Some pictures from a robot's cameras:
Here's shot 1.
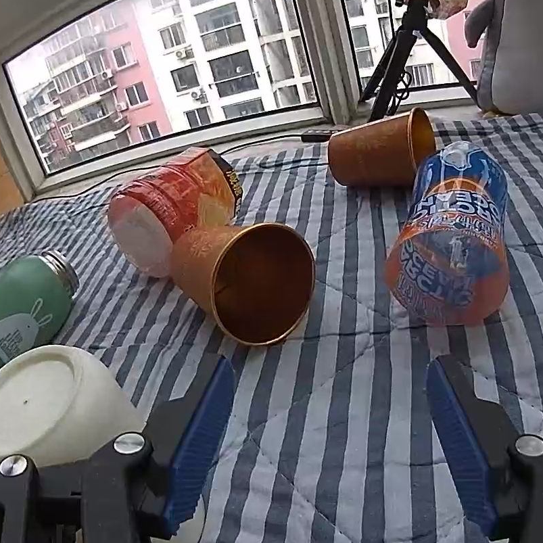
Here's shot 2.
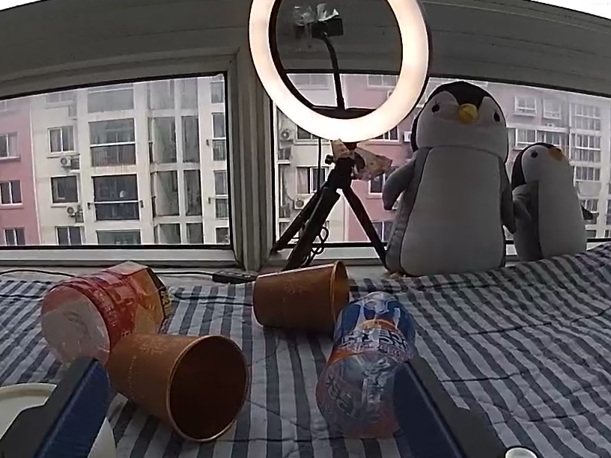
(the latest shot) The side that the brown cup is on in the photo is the left.
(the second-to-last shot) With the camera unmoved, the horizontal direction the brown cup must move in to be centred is left.
